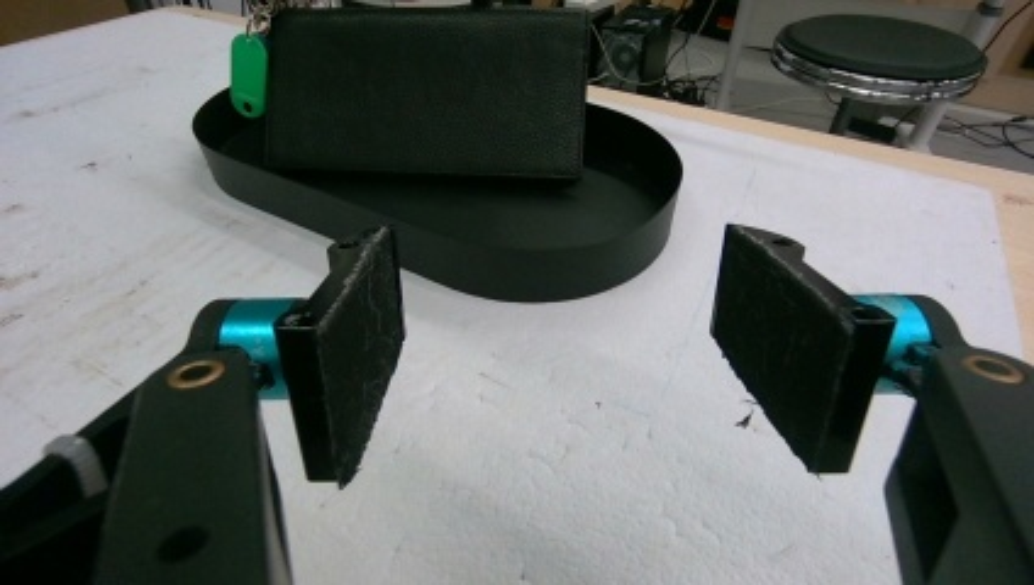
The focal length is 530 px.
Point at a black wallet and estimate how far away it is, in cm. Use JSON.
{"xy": [415, 91], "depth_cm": 29.7}
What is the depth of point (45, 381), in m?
0.203
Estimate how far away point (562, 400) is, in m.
0.196
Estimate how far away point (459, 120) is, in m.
0.296
